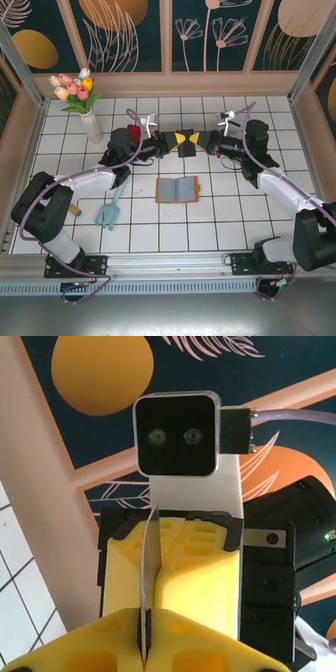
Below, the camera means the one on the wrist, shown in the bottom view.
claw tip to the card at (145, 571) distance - 1.5 centimetres
